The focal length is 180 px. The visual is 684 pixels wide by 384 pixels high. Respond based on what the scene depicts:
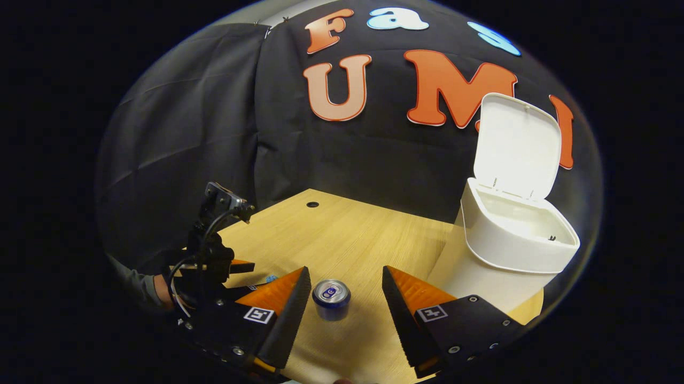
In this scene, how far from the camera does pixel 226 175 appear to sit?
0.680 m

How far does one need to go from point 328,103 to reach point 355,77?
0.153 m

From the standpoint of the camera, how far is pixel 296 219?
0.621 metres

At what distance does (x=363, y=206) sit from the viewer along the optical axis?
2.233ft

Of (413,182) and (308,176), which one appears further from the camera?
(308,176)

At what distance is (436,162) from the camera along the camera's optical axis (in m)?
0.460

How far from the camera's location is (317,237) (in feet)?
1.754

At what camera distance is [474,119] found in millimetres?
323

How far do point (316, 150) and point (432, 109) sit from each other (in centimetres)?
46.8

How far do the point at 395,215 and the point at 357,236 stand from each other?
182mm

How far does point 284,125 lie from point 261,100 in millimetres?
207

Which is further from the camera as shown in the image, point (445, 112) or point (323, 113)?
point (323, 113)

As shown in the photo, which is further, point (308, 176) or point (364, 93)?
point (308, 176)

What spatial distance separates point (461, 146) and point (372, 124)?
0.949 ft

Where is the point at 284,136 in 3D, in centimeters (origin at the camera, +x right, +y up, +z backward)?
(-25.7, 29.6, -67.3)

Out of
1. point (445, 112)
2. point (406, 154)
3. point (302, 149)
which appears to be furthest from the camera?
point (302, 149)

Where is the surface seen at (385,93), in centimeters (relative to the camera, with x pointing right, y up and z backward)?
(12.6, 35.6, -42.1)

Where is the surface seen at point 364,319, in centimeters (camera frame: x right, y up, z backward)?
(4.4, -28.9, -26.4)

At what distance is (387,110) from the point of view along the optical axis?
450 millimetres

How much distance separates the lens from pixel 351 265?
432mm

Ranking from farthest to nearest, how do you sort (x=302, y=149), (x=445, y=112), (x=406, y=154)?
(x=302, y=149), (x=406, y=154), (x=445, y=112)

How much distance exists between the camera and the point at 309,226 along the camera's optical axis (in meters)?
0.585

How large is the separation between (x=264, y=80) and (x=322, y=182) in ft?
2.064
